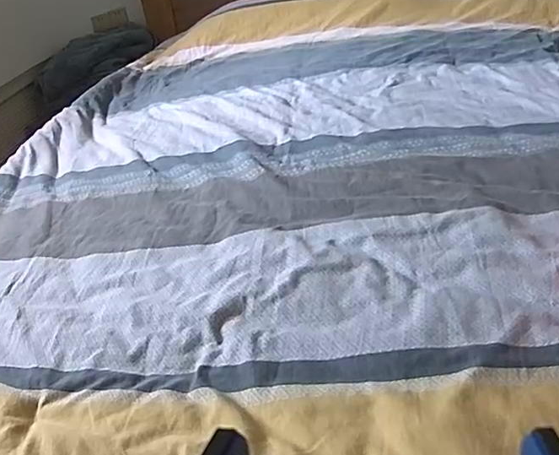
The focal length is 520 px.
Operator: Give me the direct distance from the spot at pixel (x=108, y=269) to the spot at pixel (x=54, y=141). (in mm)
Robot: 598 millimeters
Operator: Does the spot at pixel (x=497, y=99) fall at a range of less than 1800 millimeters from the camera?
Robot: yes
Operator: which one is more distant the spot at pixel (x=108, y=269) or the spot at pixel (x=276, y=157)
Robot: the spot at pixel (x=276, y=157)
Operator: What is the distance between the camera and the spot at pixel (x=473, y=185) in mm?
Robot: 540 millimeters
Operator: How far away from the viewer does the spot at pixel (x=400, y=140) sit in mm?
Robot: 681 millimeters
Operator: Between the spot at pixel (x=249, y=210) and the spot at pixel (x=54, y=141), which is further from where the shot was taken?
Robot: the spot at pixel (x=54, y=141)
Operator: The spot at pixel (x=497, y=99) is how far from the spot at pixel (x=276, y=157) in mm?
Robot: 371 millimeters
